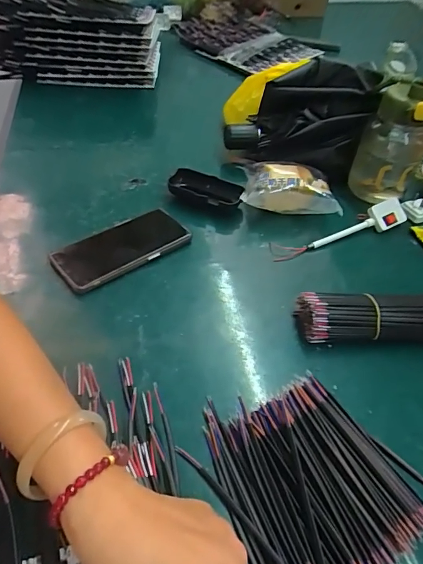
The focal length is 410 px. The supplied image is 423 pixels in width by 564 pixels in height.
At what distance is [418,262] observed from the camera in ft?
1.764

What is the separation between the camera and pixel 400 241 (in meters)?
0.551

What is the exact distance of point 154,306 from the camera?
0.448m

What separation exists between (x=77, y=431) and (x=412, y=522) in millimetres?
255

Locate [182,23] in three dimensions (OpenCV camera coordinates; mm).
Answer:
(-73, -645, 1015)

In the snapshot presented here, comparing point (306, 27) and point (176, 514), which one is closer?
point (176, 514)

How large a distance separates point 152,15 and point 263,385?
2.445 feet

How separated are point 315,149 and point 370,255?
0.181 meters

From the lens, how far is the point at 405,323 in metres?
0.416

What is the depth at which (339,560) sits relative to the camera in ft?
0.925

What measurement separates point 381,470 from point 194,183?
42.7cm

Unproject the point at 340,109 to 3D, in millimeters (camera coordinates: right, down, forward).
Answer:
(185, -248, 583)

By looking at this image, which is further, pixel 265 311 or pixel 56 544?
pixel 265 311

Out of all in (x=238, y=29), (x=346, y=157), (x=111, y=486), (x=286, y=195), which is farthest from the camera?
(x=238, y=29)

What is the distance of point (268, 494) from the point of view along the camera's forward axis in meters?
0.315

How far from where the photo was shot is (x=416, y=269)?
535 mm

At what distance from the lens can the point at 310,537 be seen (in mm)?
294

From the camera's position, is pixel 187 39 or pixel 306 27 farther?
pixel 306 27

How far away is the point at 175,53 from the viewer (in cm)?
104.1

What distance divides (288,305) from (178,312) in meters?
0.125

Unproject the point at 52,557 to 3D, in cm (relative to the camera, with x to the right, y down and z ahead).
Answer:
(-11.1, 19.1, 28.2)

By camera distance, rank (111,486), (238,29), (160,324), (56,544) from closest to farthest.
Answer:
(111,486)
(56,544)
(160,324)
(238,29)

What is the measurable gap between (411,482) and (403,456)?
21 millimetres
